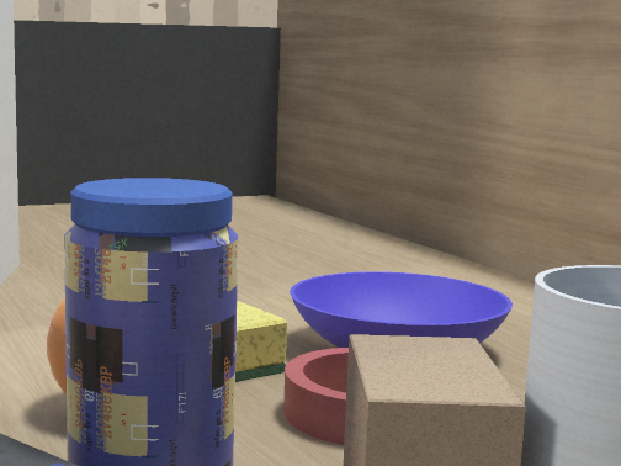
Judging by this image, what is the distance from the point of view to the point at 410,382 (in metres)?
0.395

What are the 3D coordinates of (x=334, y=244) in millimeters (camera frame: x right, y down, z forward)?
(24, 12, 1034)

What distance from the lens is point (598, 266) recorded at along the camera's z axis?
16.98 inches

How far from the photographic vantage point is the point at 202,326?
1.299 ft

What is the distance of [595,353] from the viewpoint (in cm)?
36.7

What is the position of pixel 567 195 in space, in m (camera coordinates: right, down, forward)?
(0.219, -0.032, 0.881)

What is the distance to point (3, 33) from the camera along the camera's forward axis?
0.806 metres

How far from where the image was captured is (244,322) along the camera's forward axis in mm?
598

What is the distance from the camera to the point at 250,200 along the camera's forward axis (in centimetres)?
131.9

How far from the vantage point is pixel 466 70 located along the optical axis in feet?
3.268

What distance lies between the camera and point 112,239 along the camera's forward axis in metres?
0.385

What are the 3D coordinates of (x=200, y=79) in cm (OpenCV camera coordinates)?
(-14.3, -19.9, 129.5)
